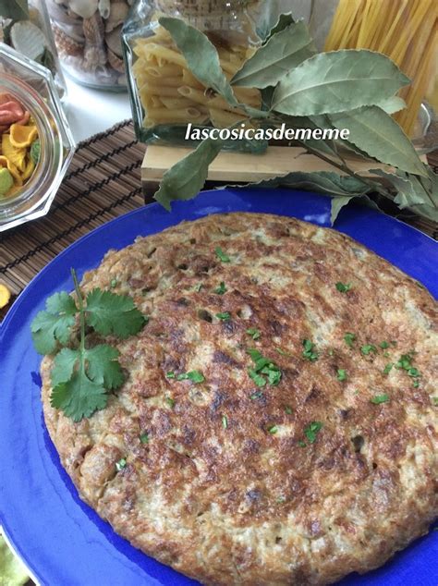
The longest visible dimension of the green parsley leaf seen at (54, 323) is 35 mm.
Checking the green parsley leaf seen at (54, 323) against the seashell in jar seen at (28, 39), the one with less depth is the green parsley leaf.
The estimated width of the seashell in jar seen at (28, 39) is 28 mm.
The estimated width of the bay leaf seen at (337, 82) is 33 mm.
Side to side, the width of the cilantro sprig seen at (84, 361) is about 44 mm.
